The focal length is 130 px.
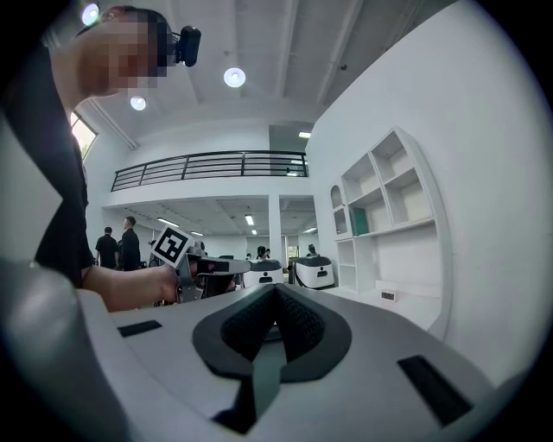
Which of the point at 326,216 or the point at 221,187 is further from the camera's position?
the point at 221,187

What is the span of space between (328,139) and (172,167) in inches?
156.88

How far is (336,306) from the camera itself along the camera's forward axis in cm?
6.6

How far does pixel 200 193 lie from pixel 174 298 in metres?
2.981

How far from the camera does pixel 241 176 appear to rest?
2.886 m

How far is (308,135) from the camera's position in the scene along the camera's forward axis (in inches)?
155.63

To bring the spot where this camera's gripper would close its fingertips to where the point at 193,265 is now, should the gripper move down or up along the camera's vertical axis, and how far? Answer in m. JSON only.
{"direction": "down", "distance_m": 0.034}

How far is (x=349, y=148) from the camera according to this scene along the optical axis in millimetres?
1440

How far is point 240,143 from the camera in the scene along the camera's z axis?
350.6 centimetres

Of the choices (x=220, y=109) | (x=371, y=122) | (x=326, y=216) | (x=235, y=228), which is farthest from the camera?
(x=235, y=228)

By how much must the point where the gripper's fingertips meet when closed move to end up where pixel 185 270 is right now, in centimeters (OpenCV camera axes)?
(-14.8, 3.7, 8.2)

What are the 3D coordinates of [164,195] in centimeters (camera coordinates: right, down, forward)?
(-269.7, -54.8, 258.5)

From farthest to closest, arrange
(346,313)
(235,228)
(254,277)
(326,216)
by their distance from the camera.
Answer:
(235,228) > (326,216) > (254,277) > (346,313)

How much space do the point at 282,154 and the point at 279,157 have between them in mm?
150

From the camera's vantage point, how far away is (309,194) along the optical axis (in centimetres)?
286.5

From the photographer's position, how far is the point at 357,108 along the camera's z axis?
1.152m

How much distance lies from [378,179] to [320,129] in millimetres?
2105

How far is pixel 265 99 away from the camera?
3.402 m

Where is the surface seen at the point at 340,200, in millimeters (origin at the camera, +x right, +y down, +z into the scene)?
(721, -196, 1375)

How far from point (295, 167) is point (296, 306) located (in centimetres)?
358.2

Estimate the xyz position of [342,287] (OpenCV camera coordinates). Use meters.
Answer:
(0.700, 0.724, 1.190)

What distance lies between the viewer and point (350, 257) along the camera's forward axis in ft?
4.298

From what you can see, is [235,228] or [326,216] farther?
[235,228]

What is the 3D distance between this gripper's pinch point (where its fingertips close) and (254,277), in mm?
1617

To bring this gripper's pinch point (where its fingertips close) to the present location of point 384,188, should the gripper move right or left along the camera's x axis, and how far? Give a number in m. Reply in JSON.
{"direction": "right", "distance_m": 0.779}

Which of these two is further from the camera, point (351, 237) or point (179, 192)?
point (179, 192)

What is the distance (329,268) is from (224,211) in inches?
143.69
